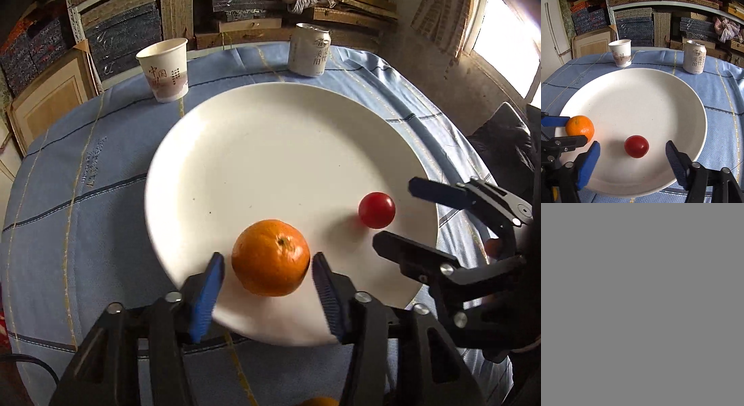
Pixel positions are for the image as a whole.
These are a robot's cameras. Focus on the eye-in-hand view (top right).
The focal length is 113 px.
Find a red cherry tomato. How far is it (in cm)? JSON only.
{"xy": [636, 146], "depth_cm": 13.3}
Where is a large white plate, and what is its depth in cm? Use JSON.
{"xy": [642, 98], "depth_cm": 22.7}
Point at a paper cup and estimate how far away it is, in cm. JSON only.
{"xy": [621, 53], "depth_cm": 31.0}
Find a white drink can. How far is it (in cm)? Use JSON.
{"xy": [694, 56], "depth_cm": 23.7}
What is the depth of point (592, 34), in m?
1.009
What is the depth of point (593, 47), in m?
1.082
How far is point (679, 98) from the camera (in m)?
0.197
